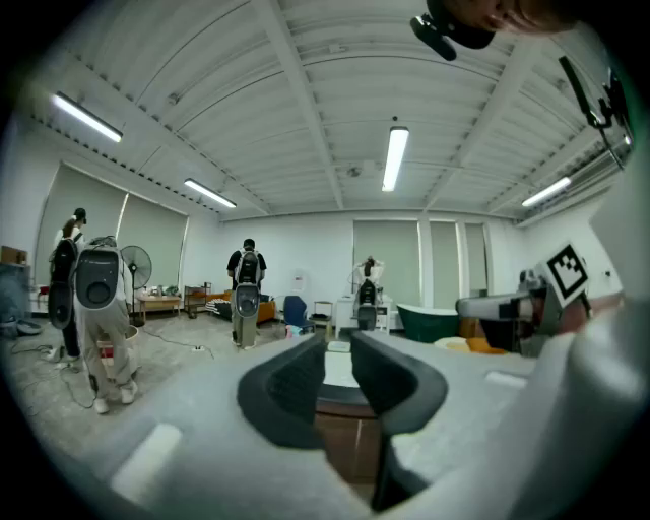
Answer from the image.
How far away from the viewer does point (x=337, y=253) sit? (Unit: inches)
129.7 inches
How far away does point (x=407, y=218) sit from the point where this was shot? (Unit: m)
3.126 metres
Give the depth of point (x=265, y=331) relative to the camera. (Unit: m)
2.592 metres
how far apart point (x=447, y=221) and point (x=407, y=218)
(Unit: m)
0.986 metres
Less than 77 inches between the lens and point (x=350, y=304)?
no
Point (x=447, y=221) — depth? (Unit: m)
2.981 metres
